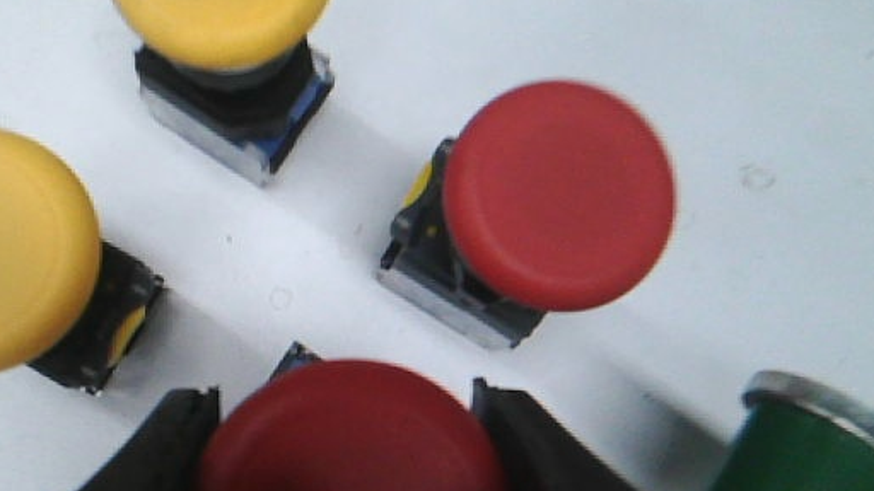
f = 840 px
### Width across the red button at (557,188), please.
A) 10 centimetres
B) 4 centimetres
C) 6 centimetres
B

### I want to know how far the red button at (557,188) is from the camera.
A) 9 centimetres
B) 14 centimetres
B

